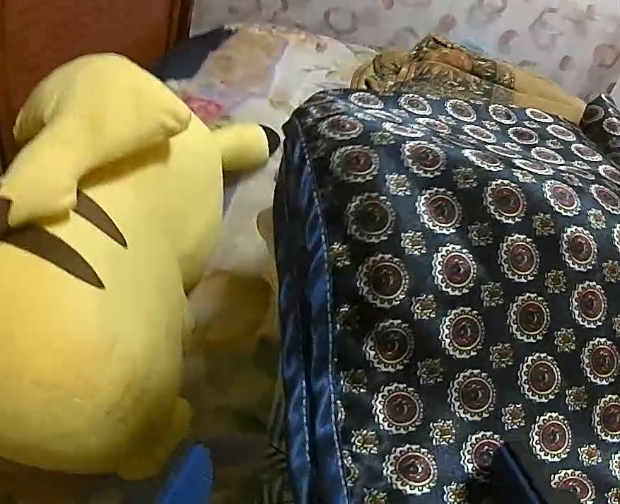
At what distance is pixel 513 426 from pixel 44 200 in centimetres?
29.0

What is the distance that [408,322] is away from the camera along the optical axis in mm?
118

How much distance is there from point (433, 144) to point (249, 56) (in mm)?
961

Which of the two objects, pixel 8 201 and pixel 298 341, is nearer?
pixel 298 341

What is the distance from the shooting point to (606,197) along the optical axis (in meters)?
0.138

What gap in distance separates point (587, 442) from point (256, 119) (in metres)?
0.672

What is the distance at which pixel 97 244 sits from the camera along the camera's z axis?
0.928 feet

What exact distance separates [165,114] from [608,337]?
1.129 ft

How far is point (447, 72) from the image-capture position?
0.226m

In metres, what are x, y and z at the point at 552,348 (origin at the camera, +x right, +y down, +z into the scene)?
(0.073, 0.027, 0.114)

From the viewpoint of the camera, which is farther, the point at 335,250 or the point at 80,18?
the point at 80,18

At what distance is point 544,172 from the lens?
5.59 inches

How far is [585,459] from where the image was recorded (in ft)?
0.320

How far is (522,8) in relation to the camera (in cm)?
165.0

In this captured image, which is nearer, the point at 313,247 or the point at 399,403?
the point at 399,403

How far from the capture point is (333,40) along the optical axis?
1.271 meters

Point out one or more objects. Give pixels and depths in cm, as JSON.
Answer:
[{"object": "sleeve", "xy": [471, 311], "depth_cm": 12.0}]

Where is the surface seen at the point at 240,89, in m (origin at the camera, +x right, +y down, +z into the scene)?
(-0.138, -0.316, 0.792)
